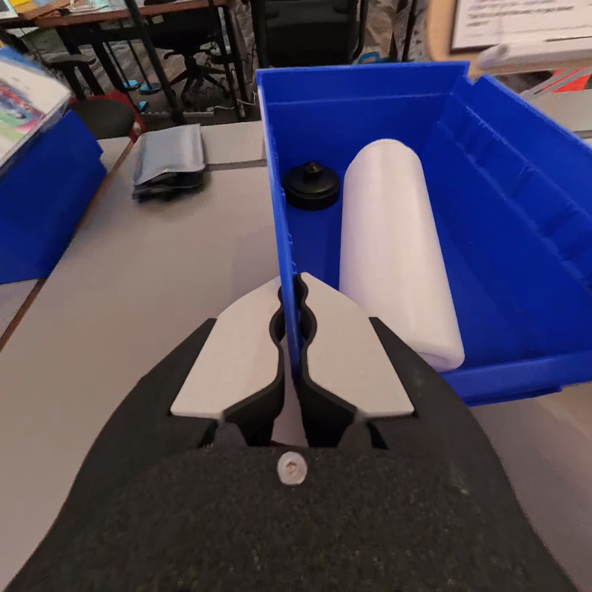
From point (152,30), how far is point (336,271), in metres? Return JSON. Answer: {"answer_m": 2.570}
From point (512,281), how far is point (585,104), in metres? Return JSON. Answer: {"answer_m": 0.561}
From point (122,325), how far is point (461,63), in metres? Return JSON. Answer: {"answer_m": 0.437}
